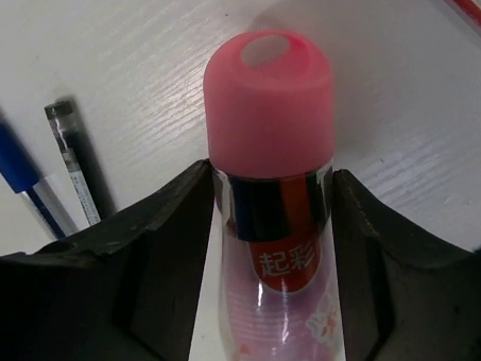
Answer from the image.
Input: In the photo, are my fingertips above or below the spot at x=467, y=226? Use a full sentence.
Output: The fingertips appear above the spot at x=467, y=226 in the photo.
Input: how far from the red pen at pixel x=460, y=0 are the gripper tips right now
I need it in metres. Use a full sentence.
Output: The separation between the fingertips and the red pen at pixel x=460, y=0 measures 0.087 metres.
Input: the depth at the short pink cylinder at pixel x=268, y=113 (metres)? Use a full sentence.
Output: In camera coordinates, the short pink cylinder at pixel x=268, y=113 has a depth of 0.131 metres.
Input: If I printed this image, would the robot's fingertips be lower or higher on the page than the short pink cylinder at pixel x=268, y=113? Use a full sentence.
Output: The robot's fingertips are lower in the image.
